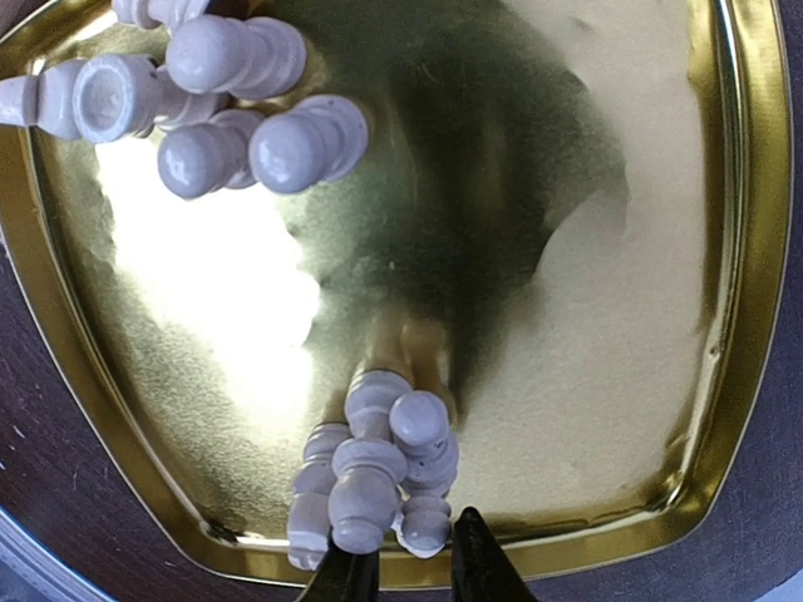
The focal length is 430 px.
### In the photo, does the pawn at <252, 59> appear to the left of the hand?
yes

### how much do i slide the jaws over and up or down so they're lined up on the gold tray at <202, 388>
[metres] Use signs: + is right and up.
[-0.055, +0.025]

### By how much should the gripper move forward to bring its tips level with the gold tray at <202, 388>, in metres?
0.020

### In this camera frame, is the pawn at <252, 59> above or below where the gripper is pointing, i.e. should it move up or down?
up

